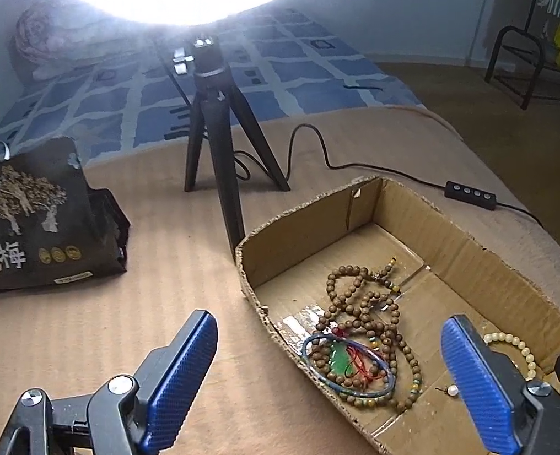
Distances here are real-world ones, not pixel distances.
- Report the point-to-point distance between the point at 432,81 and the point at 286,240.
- 1.532 m
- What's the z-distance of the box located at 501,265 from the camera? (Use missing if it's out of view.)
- 0.235 m
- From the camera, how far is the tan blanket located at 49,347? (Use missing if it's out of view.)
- 0.253 m
